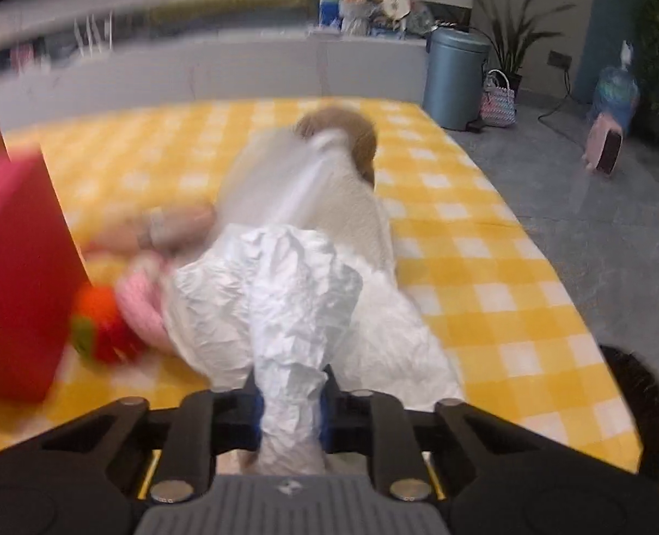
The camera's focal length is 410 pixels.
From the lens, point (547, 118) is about 1.83 metres away.
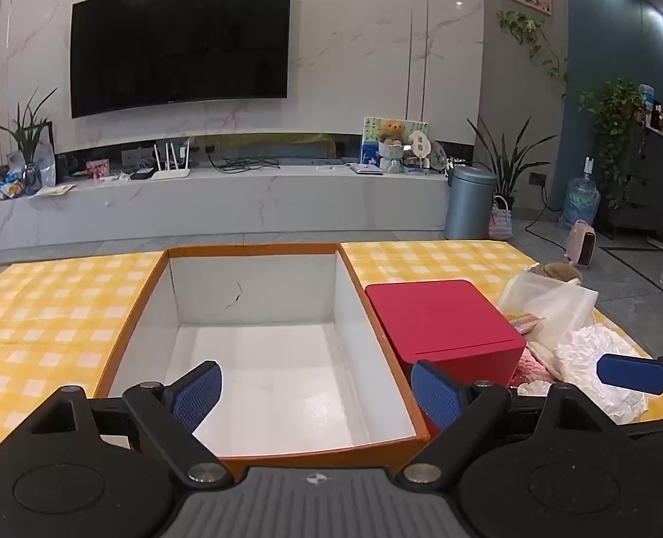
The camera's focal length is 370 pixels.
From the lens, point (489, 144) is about 2.12 metres away.
